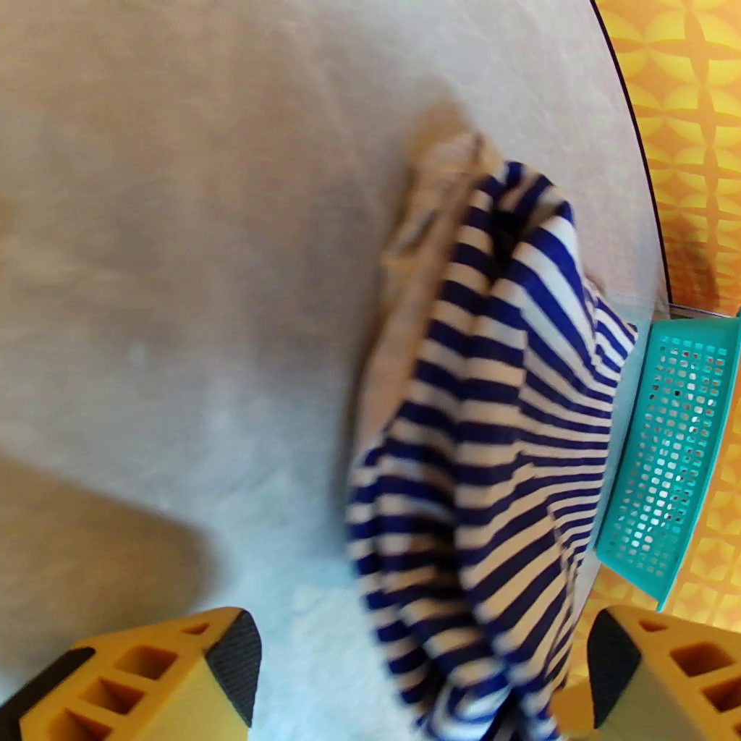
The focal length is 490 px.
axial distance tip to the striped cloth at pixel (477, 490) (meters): 0.019
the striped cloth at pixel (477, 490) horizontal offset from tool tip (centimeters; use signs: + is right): 2.0
